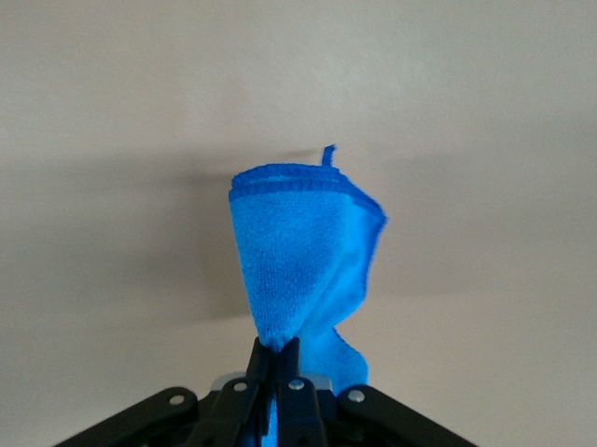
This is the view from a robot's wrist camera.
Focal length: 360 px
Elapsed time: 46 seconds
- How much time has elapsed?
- 46 seconds
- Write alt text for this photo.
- A black gripper holds a bright blue cloth against a plain, pale background.
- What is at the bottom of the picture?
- A black robotic gripper
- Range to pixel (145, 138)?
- It's 326mm away.
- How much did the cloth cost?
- I can't tell its price from the photo.
